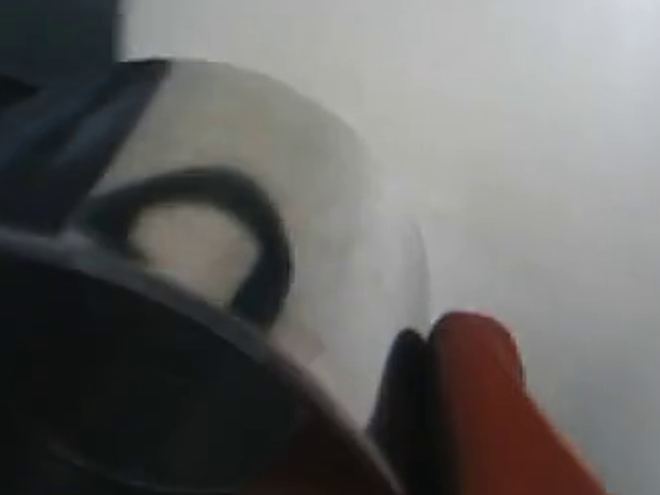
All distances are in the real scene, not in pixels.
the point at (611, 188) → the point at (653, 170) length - 0.023 meters
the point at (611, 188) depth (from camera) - 0.357 meters
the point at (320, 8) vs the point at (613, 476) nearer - the point at (613, 476)
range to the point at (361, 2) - 0.521 meters
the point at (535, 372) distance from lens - 0.406 meters
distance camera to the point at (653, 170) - 0.337 meters
